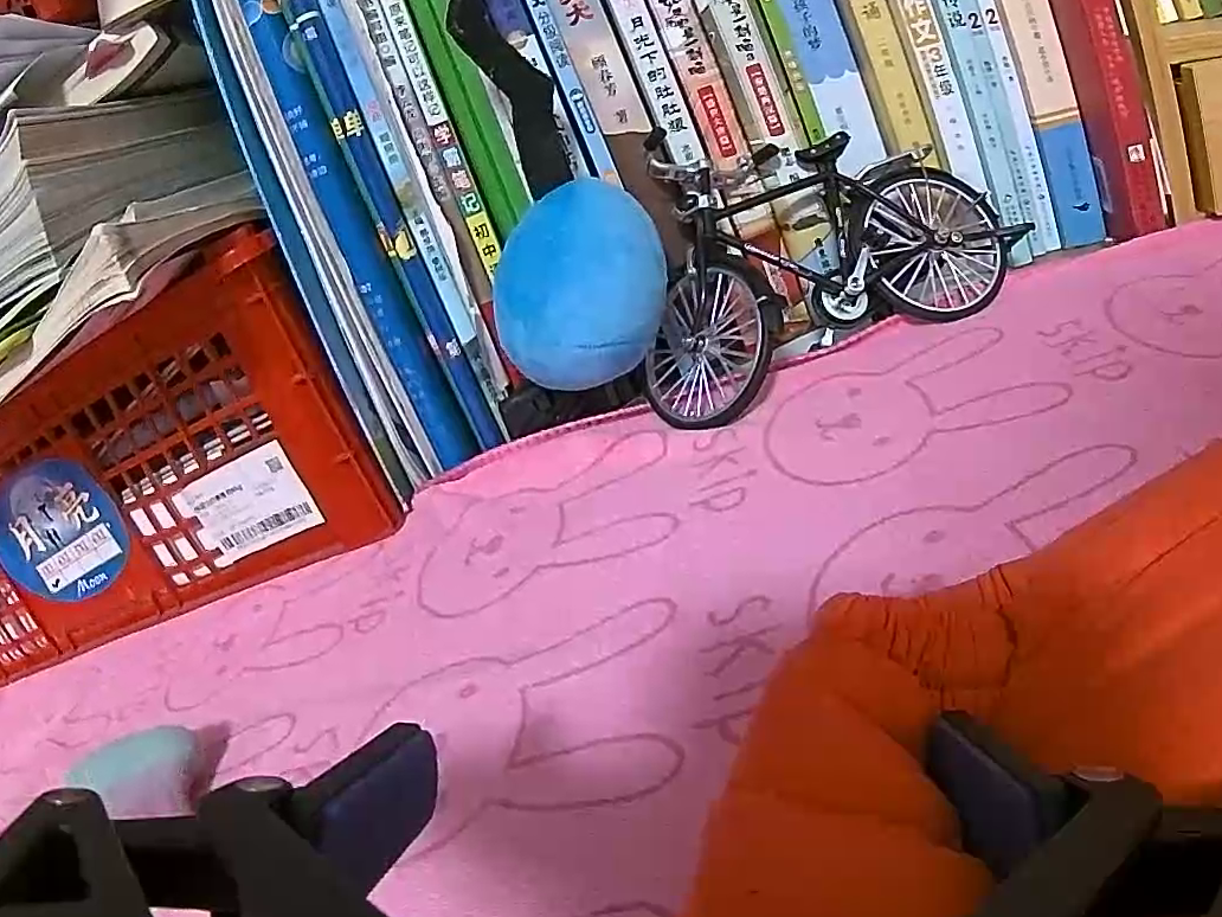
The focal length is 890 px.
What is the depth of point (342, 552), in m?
0.352
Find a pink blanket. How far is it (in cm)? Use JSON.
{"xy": [586, 610], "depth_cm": 25.1}
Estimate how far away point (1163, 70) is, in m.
0.287
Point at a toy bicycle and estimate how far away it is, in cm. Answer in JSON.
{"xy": [923, 242], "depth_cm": 33.1}
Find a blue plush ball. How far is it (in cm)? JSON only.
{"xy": [580, 280], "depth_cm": 29.4}
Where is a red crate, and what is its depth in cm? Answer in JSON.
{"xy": [205, 376], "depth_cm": 31.9}
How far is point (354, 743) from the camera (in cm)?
23.4
